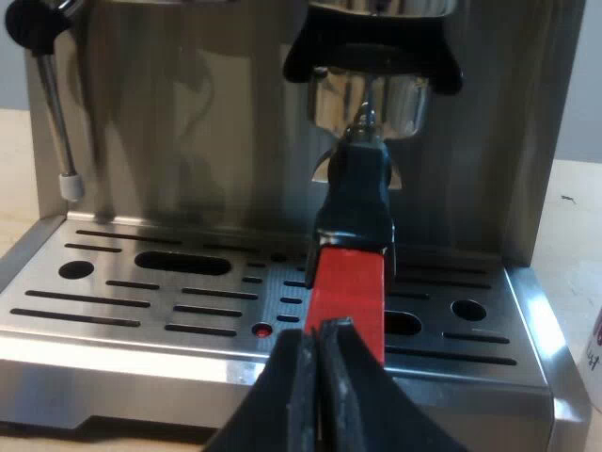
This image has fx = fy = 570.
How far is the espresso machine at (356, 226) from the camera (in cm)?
36.0
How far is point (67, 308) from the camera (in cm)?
29.9
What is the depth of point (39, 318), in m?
0.291
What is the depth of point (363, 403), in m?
0.083
